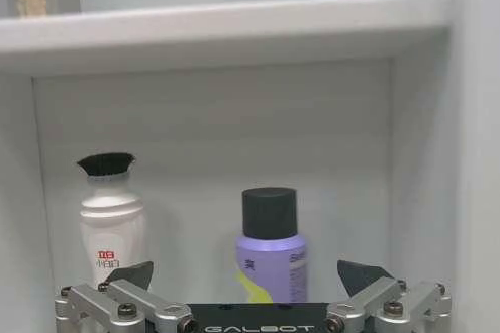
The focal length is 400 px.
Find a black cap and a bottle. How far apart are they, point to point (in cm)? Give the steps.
Black cap: at (268, 207), depth: about 23.2 cm
Bottle: at (272, 252), depth: about 22.7 cm
Gap across the image: about 2.6 cm
Depth gap = 23.2 - 22.7 = 0.5 cm
Total distance = sqrt(gap across the image^2 + depth gap^2) = sqrt(2.6^2 + 0.5^2) = 2.6 cm
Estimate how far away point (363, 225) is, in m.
0.30
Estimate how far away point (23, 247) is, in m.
0.28
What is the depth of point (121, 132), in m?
0.30
